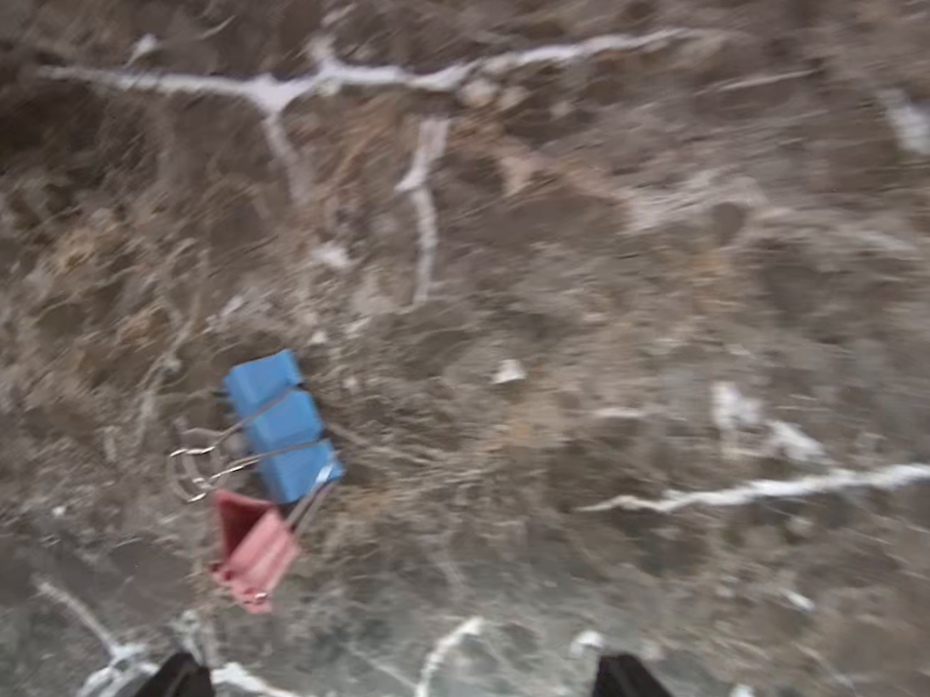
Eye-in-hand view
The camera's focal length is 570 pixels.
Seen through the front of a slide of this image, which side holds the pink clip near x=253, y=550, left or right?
left

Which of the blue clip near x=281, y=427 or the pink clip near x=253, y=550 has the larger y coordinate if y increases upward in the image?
the blue clip

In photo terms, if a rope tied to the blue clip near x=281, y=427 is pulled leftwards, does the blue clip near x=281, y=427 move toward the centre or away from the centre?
away from the centre

